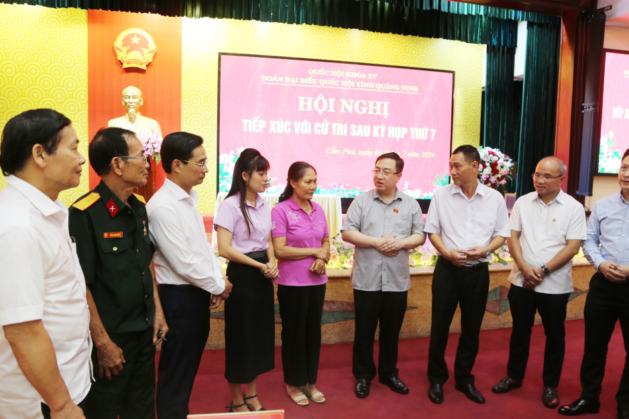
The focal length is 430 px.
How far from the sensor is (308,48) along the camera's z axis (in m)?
6.74

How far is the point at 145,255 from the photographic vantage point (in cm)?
161

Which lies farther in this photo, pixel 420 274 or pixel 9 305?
pixel 420 274

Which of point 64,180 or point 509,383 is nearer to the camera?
point 64,180

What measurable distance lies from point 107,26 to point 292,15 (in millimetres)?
2542

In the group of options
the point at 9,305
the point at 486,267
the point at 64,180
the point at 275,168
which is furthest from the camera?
the point at 275,168

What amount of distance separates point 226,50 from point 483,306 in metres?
5.29

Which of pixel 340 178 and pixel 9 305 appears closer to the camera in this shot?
pixel 9 305

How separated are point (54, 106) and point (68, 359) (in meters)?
5.87

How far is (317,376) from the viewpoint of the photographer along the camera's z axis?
9.27 ft

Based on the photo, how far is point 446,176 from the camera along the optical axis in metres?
7.34

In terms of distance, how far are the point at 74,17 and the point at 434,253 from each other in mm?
5609

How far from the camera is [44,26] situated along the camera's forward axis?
19.1 ft

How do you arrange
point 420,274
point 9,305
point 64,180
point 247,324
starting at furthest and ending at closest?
point 420,274
point 247,324
point 64,180
point 9,305

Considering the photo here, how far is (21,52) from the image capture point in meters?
5.81

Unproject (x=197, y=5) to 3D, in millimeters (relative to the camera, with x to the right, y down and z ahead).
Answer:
(-1572, -2747, 5878)

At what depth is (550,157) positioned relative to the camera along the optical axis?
2687 mm

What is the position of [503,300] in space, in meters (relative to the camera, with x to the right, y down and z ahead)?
(1.69, 0.81, 3.86)

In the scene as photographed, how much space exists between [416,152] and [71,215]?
6.34 meters

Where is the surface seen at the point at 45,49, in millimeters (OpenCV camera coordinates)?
(-3607, -2147, 5848)

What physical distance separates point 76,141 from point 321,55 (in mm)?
6084

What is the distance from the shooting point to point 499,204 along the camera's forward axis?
273 centimetres

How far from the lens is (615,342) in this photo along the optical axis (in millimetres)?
3619
